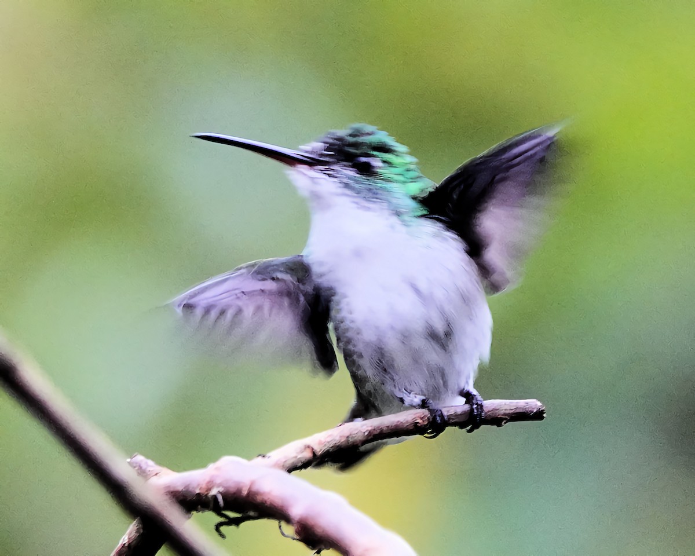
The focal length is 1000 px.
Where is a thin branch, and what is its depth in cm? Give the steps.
Location: (391, 428)
Edges: (251, 460), (539, 402)
Apparent span = √((539 - 251)² + (460 - 402)²) = 294 px
Actual span ≈ 4.4 cm
Distance from the camera = focal length × actual span / apparent span = 1000 × 4.4 / 294 = 15.0 cm
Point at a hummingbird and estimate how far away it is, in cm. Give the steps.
Location: (388, 268)
Edges: (232, 343), (549, 185)
Apparent span = √((549 - 232)² + (343 - 185)²) = 354 px
Actual span ≈ 5.8 cm
Distance from the camera = focal length × actual span / apparent span = 1000 × 5.8 / 354 = 16.4 cm
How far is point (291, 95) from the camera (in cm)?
18.2
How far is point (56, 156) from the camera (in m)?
0.176
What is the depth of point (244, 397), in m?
0.167
